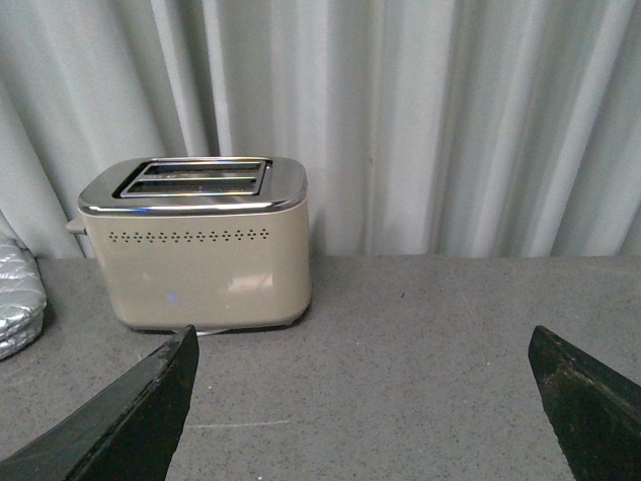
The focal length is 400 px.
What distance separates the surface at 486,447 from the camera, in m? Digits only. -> 0.374
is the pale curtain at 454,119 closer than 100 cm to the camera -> Yes.
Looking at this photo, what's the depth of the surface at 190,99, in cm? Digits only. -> 57.1
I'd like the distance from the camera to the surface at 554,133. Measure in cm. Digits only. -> 59.9
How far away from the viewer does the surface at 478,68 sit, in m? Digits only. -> 0.573
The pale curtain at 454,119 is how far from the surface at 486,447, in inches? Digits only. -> 17.4
